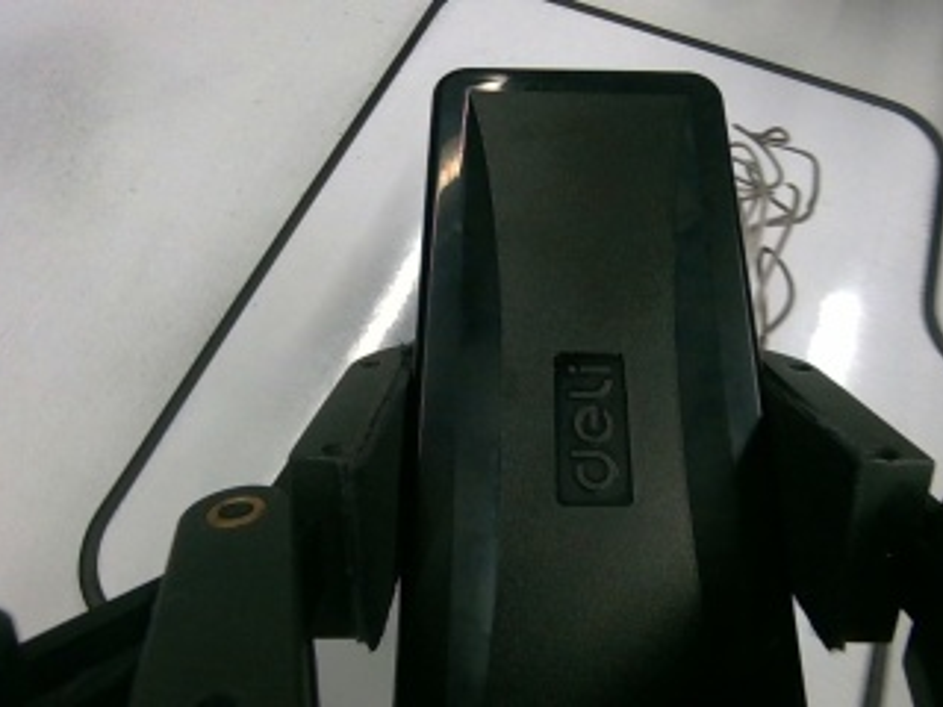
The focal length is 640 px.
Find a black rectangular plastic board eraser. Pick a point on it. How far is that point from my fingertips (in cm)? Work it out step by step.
Where the fingertips would meet: at (576, 396), depth ≈ 11.4 cm
Black rectangular plastic board eraser: at (593, 581), depth ≈ 7.2 cm
Ahead = object depth − fingertip depth = 7.2 − 11.4 = -4.2 cm
Right of the fingertips ≈ -0.2 cm
Down from the fingertips ≈ 1.8 cm
Distance = √(ahead² + right² + down²) = √((-4.2)² + (-0.2)² + 1.8²) = 4.6 cm
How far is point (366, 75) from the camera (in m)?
0.192
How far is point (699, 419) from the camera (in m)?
0.079
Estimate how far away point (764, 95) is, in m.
0.191
